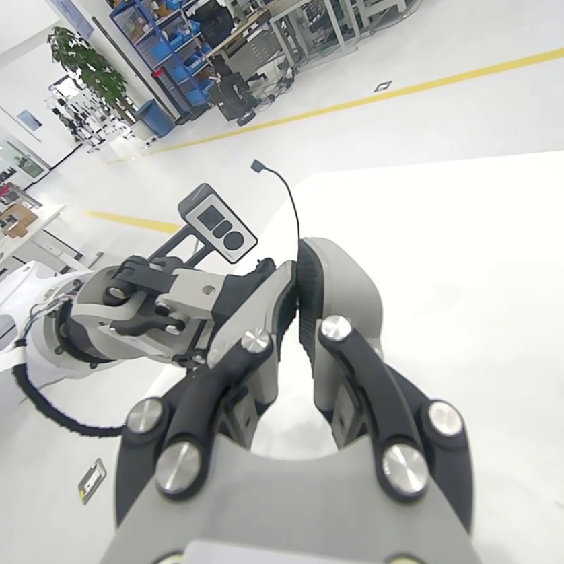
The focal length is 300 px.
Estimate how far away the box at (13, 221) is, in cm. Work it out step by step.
Real size ≈ 24.1 cm
Edges: (3, 233), (28, 207)
Apparent size = √((28 - 3)² + (233 - 207)²) = 36 px
Depth = focal length × real size / apparent size = 300 × 24.1 / 36 = 200.8 cm
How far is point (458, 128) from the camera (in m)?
1.655
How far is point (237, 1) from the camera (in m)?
3.557
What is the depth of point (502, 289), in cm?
31.0
